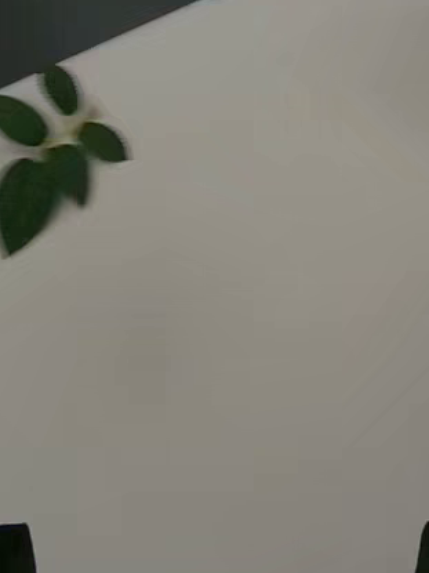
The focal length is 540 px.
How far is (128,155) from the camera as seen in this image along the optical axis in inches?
16.52

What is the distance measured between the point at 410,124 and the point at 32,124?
0.304m

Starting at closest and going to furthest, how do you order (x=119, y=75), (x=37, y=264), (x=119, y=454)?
(x=119, y=454)
(x=37, y=264)
(x=119, y=75)

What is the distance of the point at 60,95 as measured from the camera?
16.30 inches

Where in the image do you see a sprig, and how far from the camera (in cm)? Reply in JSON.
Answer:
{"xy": [46, 160], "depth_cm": 40.5}

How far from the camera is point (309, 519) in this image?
0.312 meters

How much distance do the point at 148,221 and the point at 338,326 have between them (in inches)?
6.07

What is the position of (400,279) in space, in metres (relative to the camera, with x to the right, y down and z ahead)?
(0.133, -0.005, 0.382)

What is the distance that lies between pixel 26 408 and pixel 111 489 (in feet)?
0.236

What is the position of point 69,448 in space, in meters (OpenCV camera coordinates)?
(-0.086, 0.096, 0.325)

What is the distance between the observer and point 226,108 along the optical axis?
17.51 inches

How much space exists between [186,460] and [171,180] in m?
0.204

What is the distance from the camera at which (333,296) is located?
374 mm

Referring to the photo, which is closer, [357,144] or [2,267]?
[2,267]

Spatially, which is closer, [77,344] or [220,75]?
[77,344]

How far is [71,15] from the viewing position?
5.478ft

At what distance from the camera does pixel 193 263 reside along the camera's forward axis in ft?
1.250

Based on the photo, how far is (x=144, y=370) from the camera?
1.138 feet
